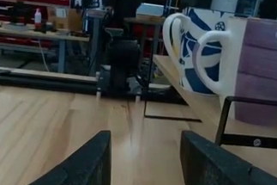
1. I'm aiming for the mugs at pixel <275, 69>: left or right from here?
Looks like right.
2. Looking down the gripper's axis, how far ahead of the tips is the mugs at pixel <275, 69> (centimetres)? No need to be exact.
15 cm more.
